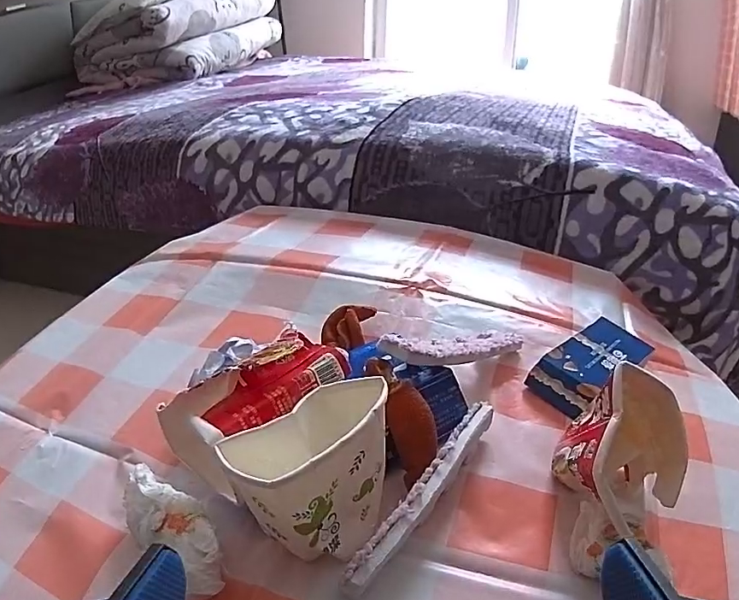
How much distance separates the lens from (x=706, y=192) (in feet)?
1.799

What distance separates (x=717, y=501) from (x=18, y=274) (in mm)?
1371

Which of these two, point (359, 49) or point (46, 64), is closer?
point (46, 64)

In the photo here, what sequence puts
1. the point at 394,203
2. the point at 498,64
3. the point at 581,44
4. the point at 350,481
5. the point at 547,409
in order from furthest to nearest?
the point at 498,64 > the point at 581,44 > the point at 394,203 > the point at 547,409 > the point at 350,481

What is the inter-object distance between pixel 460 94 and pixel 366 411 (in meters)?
0.880

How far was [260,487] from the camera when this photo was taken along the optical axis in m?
0.194

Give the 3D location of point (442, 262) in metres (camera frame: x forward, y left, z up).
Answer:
(0.516, -0.071, 0.037)

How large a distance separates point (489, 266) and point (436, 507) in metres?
0.302

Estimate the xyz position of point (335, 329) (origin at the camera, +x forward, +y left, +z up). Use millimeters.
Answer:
(389, 25, -22)

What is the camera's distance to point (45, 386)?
35.8 centimetres

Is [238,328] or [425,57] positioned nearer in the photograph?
[238,328]

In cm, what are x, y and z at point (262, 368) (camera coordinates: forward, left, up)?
(27.3, 5.7, -3.5)

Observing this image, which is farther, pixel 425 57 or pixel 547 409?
pixel 425 57

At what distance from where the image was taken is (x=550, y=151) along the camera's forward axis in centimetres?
61.4

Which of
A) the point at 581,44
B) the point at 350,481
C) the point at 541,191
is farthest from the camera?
the point at 581,44

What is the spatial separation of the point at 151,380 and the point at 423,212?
15.12 inches

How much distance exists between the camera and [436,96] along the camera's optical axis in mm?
903

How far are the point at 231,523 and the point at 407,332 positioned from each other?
20.5 centimetres

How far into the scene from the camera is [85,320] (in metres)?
0.441

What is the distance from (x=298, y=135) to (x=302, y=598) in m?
0.608

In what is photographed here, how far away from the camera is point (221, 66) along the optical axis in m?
1.681

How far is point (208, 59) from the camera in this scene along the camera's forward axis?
1597 millimetres

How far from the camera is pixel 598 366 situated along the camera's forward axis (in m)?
0.352
